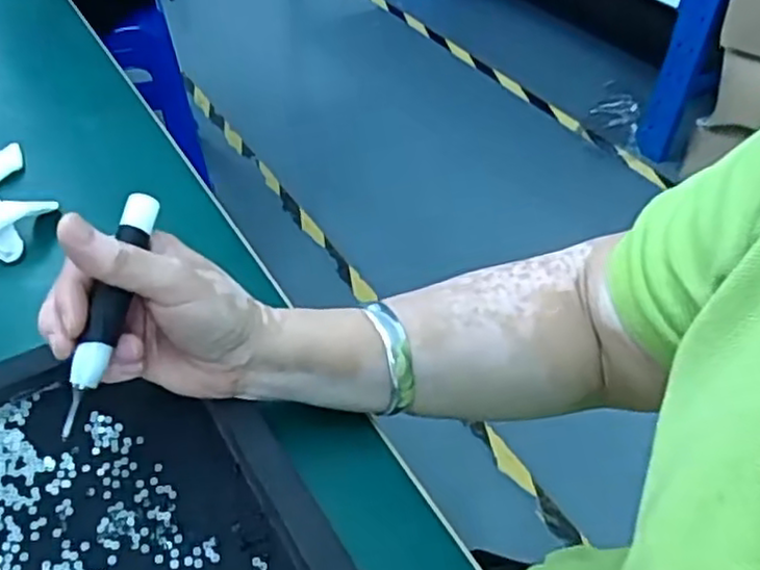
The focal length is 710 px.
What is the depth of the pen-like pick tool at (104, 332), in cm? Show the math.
Opposite edges: (143, 193), (65, 441)
Physical size across the line of sight: about 12.3 cm
Size in pixels = sqrt((143 - 65)^2 + (441 - 193)^2) = 260 px
Depth = focal length * physical size / size in pixels = 710 * 12.3 / 260 = 33.6 cm
